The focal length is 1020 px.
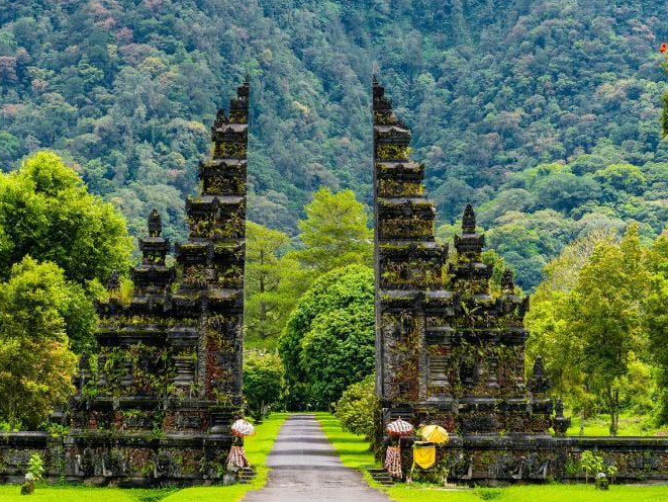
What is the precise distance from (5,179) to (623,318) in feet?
108

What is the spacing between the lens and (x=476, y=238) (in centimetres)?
3916

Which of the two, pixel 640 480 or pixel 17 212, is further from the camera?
pixel 17 212

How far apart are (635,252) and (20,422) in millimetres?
31941

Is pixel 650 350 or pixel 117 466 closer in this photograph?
pixel 117 466

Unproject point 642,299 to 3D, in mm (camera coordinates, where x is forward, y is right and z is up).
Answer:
(50659, 15265, -2374)

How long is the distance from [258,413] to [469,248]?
1504 inches

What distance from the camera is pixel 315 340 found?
185 feet

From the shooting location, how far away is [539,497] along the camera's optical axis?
2696 cm

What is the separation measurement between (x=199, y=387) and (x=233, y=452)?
298 centimetres

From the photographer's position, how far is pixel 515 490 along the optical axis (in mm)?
29153

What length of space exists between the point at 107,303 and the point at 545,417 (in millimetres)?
16748

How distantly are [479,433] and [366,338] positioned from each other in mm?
21348

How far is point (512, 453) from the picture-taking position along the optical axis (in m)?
31.0

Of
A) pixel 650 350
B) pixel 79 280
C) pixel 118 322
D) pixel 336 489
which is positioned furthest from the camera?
pixel 79 280

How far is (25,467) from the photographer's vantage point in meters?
31.3

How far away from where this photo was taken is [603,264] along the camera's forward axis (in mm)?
51323

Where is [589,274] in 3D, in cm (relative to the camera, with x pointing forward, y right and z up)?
(5169, 1294, -120)

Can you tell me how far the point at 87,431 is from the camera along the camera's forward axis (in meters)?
31.7

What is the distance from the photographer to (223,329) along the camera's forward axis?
109ft

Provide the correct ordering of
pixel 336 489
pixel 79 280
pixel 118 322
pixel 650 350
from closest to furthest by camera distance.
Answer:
1. pixel 336 489
2. pixel 118 322
3. pixel 650 350
4. pixel 79 280

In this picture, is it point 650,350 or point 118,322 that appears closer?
point 118,322

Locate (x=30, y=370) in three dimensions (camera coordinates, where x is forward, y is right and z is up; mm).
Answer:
(47287, -14153, -5590)
